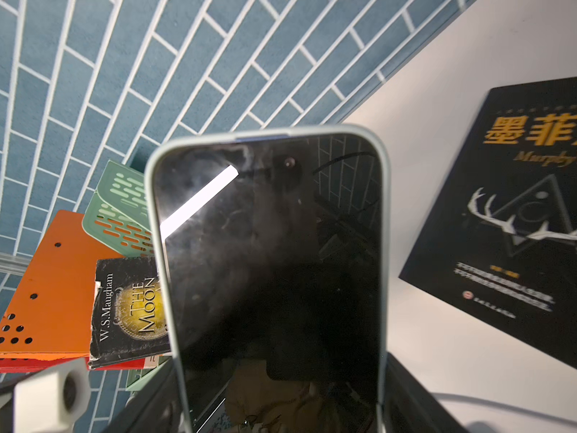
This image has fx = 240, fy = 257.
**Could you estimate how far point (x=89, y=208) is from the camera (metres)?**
0.404

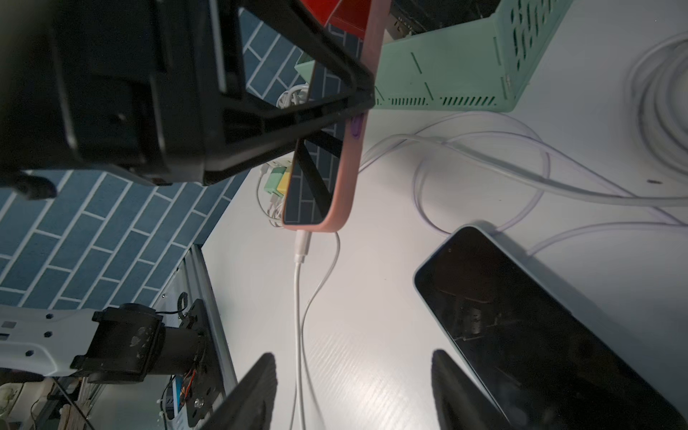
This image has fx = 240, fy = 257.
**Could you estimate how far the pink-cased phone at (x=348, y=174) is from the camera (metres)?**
0.123

